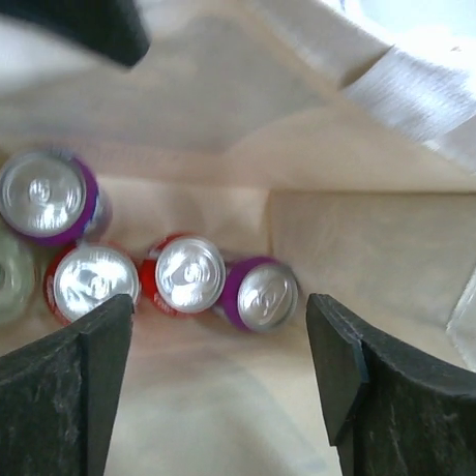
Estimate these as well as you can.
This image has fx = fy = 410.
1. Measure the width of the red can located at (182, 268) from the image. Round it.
approx. 6 centimeters
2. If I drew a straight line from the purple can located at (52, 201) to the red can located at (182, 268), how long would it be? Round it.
approx. 10 centimeters
